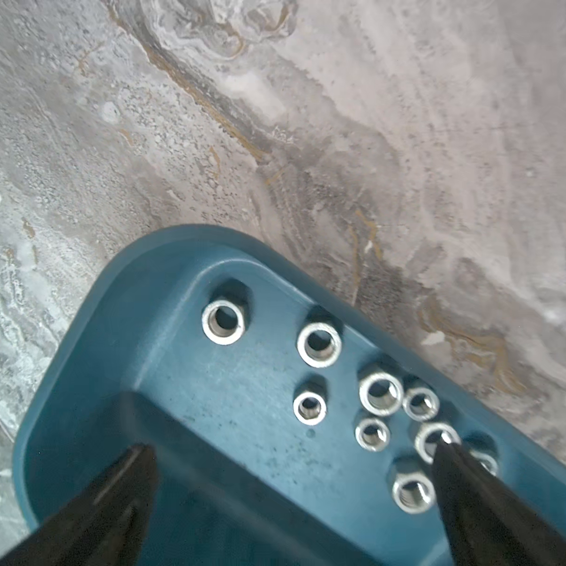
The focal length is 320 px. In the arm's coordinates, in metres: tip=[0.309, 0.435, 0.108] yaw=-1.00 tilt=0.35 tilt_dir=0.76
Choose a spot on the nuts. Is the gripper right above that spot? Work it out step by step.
Nuts: pixel (318, 343)
Where the gripper would land: (309, 359)
Error right in the picture: about 0.005 m
Error up in the picture: about 0.005 m
Picture right, in the arm's axes = (cos(yaw), sin(yaw)) = (cos(-1.00), sin(-1.00)) = (0.540, -0.841)
Picture up, in the arm's axes = (-sin(yaw), cos(yaw)) = (0.841, 0.540)
Move = error right * picture right + error up * picture up = 0.005 * (0.540, -0.841) + 0.005 * (0.841, 0.540) = (0.007, -0.002) m
Target = tip + move = (0.309, 0.435) + (0.007, -0.002) = (0.316, 0.433) m
Length of the move = sqrt(0.007^2 + (-0.002)^2) = 0.007 m
Lined up (within 0.02 m)? 0.007 < 0.02, so yes
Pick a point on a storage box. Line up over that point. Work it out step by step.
Storage box: pixel (68, 343)
Where the gripper would land: (309, 359)
Error right in the picture: about -0.091 m
Error up in the picture: about 0.023 m
Picture right, in the arm's axes = (cos(yaw), sin(yaw)) = (cos(-1.00), sin(-1.00)) = (0.540, -0.841)
Picture up, in the arm's axes = (-sin(yaw), cos(yaw)) = (0.841, 0.540)
Move = error right * picture right + error up * picture up = -0.091 * (0.540, -0.841) + 0.023 * (0.841, 0.540) = (-0.030, 0.089) m
Target = tip + move = (0.309, 0.435) + (-0.030, 0.089) = (0.279, 0.524) m
Length of the move = sqrt((-0.030)^2 + 0.089^2) = 0.094 m
Lined up before moving (within 0.02 m)? 0.094 >= 0.02, so no
